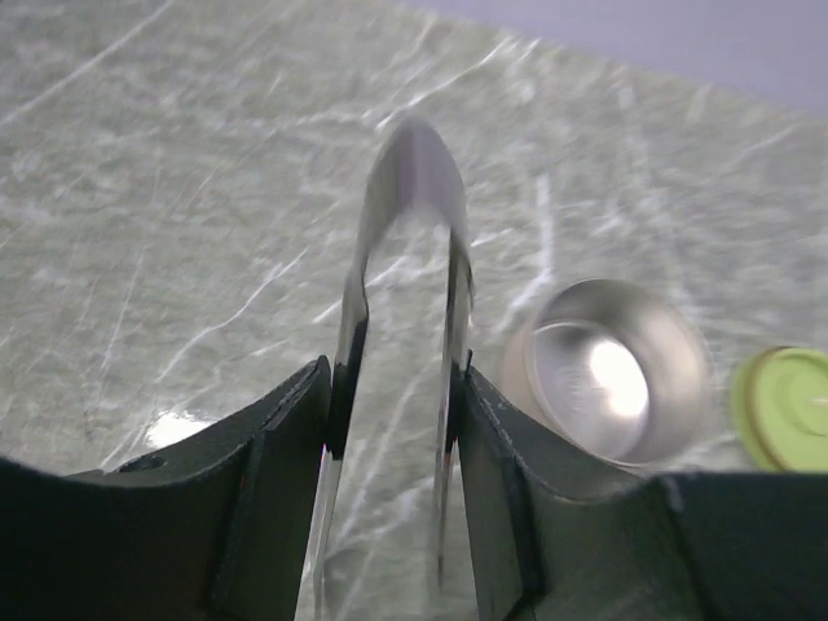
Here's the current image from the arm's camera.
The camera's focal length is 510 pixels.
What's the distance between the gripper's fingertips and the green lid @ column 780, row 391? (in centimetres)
35.7 cm
